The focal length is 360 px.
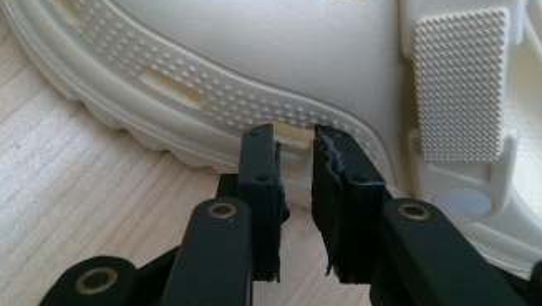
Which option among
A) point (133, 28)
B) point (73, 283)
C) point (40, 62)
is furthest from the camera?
point (40, 62)

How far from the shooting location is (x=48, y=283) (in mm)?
108

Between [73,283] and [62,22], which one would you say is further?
[62,22]

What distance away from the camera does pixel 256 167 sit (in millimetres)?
81

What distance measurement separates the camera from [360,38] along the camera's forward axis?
8.9 centimetres

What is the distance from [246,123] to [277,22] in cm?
2.9

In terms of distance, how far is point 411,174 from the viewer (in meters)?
0.106

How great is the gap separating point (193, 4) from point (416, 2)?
0.167 ft

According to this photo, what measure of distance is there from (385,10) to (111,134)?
0.096 meters

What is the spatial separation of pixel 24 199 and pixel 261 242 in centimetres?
8.2

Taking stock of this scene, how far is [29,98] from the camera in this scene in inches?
4.59

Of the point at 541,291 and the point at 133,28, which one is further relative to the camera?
the point at 133,28

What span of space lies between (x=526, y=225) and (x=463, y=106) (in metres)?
0.065

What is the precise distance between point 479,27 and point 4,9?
4.66 inches

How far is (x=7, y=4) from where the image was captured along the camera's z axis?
9.2cm

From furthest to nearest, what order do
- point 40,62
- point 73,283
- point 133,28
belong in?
1. point 40,62
2. point 133,28
3. point 73,283

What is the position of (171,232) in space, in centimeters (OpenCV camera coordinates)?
(-3.5, 2.8, 12.6)

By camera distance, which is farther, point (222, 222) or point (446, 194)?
point (446, 194)

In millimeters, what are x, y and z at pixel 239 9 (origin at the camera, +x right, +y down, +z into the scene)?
(-8, -35, 87)

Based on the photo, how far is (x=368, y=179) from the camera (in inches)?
3.04

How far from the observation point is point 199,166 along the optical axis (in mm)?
131

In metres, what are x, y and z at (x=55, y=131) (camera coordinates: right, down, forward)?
(-0.072, -0.007, 0.118)

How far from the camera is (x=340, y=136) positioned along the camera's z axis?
0.317ft
